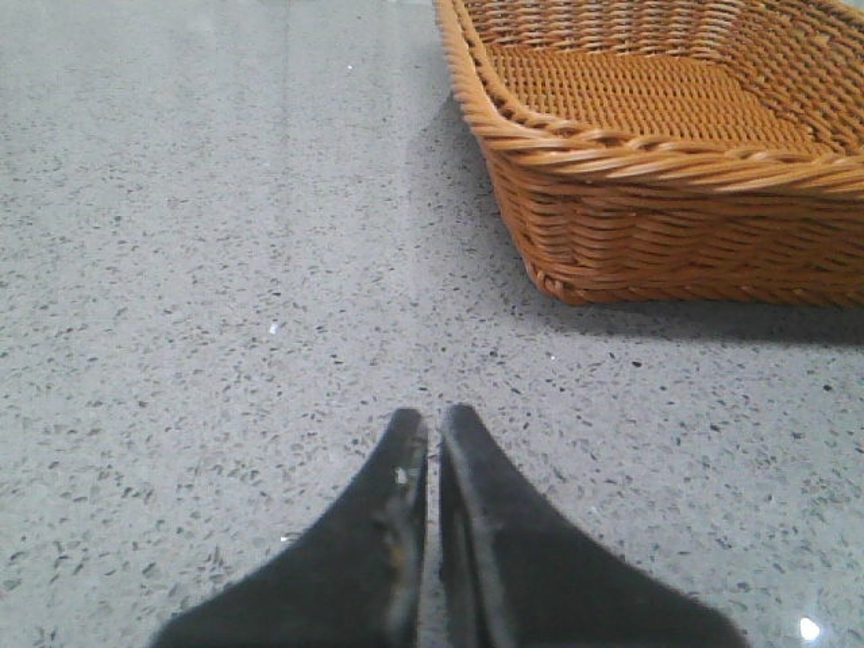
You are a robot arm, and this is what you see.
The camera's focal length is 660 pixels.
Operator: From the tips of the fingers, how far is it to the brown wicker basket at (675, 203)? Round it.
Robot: 4 in.
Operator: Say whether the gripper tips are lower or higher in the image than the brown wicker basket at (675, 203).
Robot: Lower.
